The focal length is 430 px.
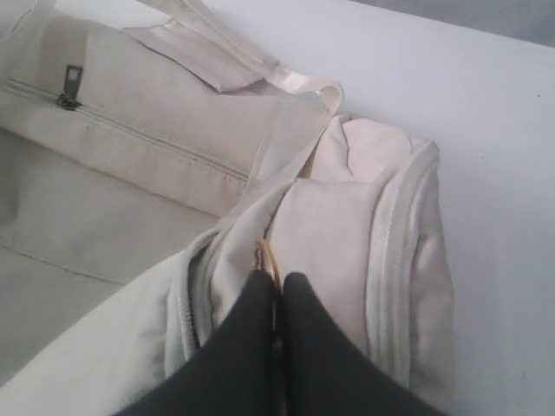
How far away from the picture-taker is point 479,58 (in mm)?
421

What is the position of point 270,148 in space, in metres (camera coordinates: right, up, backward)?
(-0.005, 0.030, -0.303)

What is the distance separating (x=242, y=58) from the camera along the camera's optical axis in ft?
1.196

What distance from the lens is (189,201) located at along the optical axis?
0.977 feet

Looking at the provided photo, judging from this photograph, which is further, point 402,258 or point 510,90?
point 510,90

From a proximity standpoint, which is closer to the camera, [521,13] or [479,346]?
[479,346]

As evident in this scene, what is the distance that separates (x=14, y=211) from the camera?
0.282 metres

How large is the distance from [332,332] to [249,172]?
224 mm

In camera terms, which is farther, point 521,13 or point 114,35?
point 521,13

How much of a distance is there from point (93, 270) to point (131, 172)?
0.232ft

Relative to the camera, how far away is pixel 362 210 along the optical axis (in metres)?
0.173

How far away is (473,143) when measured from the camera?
37.4 centimetres

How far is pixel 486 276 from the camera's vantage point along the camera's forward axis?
12.54 inches

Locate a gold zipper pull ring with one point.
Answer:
[265,255]

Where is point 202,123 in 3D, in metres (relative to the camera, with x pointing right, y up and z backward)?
(-0.053, 0.048, -0.309)

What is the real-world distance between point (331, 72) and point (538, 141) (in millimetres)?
194

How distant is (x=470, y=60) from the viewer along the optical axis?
419 millimetres

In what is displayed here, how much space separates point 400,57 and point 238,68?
0.160m
